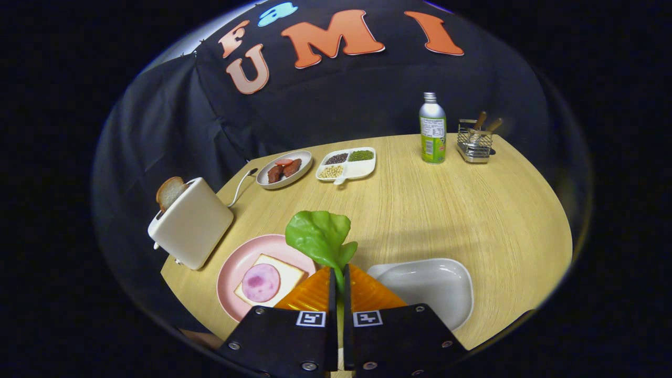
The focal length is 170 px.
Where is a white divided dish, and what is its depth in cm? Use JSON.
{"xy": [358, 169], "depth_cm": 42.2}
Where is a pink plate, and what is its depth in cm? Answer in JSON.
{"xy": [266, 244], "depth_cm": 29.4}
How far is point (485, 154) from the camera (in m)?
0.297
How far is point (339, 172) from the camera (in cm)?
43.7
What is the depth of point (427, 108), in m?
0.280
